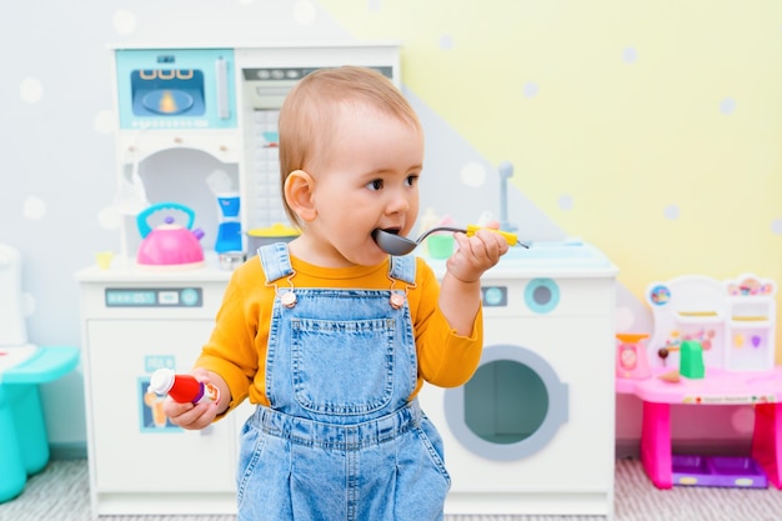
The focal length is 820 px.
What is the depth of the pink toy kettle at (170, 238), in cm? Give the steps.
Opposite edges: (139, 232), (204, 232)
True size ≈ 15.2 cm
Apparent size = 204 − 139 = 65 px
Depth = focal length × true size ÷ apparent size = 820 × 15.2 ÷ 65 = 191.8 cm
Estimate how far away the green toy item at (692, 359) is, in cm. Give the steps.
Opposite edges: (692, 340), (692, 379)
True size ≈ 10.1 cm
Apparent size = 379 − 340 = 39 px
Depth = focal length × true size ÷ apparent size = 820 × 10.1 ÷ 39 = 212.4 cm
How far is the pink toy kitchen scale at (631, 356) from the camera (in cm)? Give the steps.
Opposite edges: (633, 333), (633, 379)
True size ≈ 11.7 cm
Apparent size = 379 − 333 = 46 px
Depth = focal length × true size ÷ apparent size = 820 × 11.7 ÷ 46 = 208.6 cm
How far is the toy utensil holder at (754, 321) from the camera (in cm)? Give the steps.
Opposite edges: (749, 273), (749, 370)
True size ≈ 25.5 cm
Apparent size = 370 − 273 = 97 px
Depth = focal length × true size ÷ apparent size = 820 × 25.5 ÷ 97 = 215.6 cm
